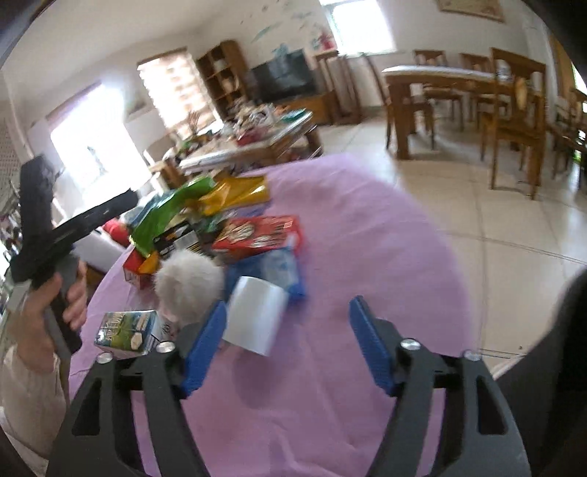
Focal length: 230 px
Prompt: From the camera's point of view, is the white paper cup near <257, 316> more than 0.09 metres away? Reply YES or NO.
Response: YES

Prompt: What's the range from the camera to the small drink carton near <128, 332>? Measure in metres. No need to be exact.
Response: 0.19

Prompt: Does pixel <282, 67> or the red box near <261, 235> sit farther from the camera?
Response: pixel <282, 67>

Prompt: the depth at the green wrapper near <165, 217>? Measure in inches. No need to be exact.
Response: 12

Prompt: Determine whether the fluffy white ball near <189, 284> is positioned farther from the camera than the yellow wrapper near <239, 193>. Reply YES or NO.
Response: NO

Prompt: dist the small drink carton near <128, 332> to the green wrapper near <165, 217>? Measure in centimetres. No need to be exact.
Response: 18

